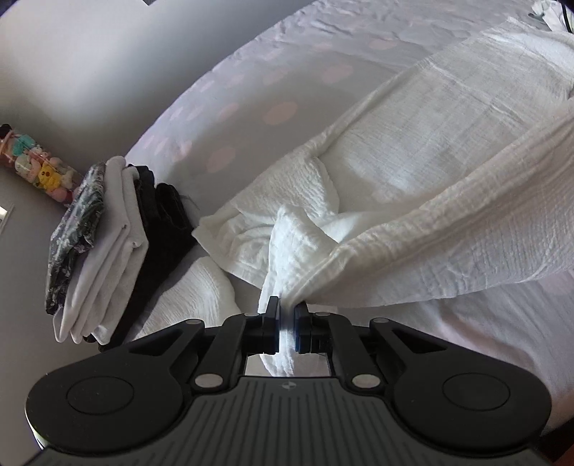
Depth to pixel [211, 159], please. 20.9 inches
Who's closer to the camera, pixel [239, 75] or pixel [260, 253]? pixel [260, 253]
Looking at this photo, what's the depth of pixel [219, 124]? 23.1 inches
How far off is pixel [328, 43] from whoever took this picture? 21.4 inches
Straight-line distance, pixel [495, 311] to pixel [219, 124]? 25.1 inches
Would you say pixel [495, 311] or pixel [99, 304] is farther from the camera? pixel [99, 304]
